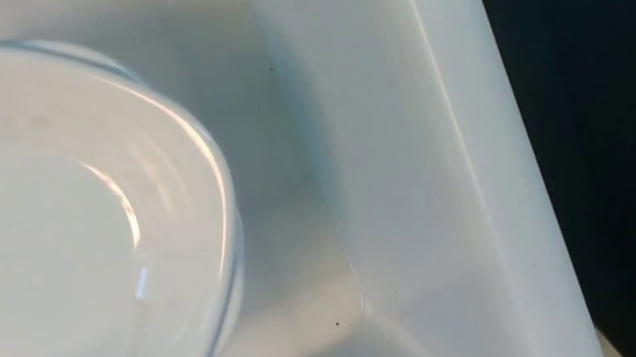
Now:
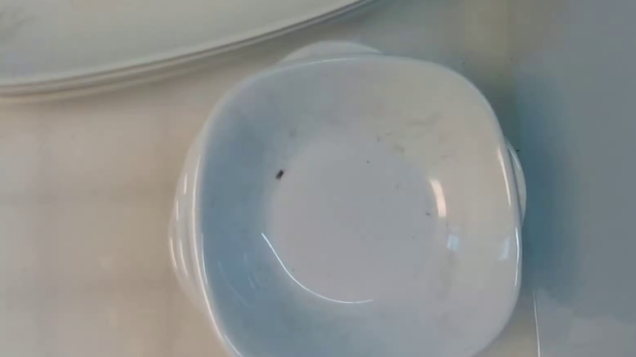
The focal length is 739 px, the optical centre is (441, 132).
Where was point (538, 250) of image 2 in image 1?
[325, 181]
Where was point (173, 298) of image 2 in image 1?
out of view
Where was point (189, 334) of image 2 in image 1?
out of view
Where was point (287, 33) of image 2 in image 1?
out of view
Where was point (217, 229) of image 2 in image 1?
out of view
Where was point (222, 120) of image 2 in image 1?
out of view
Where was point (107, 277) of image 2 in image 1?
out of view
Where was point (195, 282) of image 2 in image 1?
out of view
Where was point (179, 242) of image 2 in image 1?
out of view
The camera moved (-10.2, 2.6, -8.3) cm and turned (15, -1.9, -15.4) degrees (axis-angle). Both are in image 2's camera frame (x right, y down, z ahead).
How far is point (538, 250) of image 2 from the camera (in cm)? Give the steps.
Match in image 1: (325, 181)
Lens distortion: small
Without the rotation = (325, 181) rotated by (-15, 1.9, 15.4) degrees = (309, 349)
Disparity in x = 309 - 538 = -229 px
Pixels from centre = 309 - 441 = -132 px
Depth = (focal length × move right - pixels from centre × move ahead) / disparity = (739 × (-10.2) - (-132) × (-8.3)) / (-229) = (-7537.8 - 1095.6) / (-229) = -8633.4 / (-229) = 37.7 cm
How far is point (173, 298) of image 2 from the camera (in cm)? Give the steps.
Match in image 1: out of view, so can't triangulate
Estimated depth ≈ 32.5 cm
